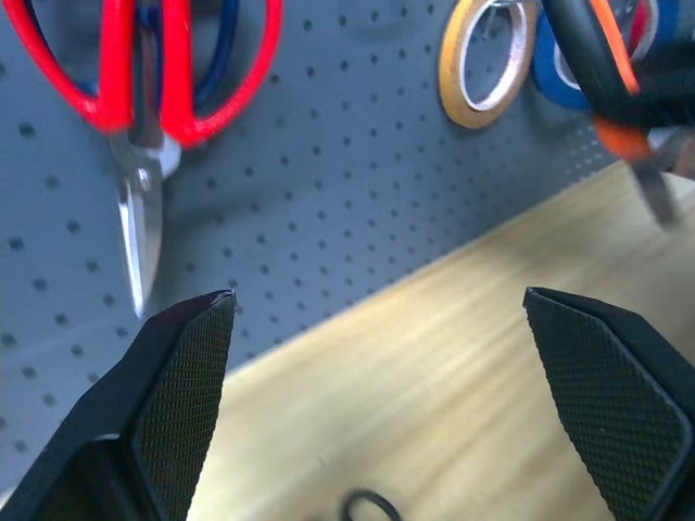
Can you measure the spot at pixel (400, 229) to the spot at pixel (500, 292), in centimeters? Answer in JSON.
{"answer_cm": 10.9}
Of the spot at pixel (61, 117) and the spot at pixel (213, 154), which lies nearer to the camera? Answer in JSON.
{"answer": "spot at pixel (61, 117)"}
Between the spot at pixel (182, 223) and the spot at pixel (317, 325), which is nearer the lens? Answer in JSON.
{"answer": "spot at pixel (182, 223)"}
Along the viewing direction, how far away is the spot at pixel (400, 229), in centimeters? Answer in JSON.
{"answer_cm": 36.2}
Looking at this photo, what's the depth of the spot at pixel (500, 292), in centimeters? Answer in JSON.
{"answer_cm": 38.3}
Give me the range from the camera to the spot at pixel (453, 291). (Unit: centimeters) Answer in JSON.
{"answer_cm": 38.6}
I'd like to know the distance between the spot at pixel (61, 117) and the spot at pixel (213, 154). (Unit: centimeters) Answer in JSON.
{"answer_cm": 7.1}
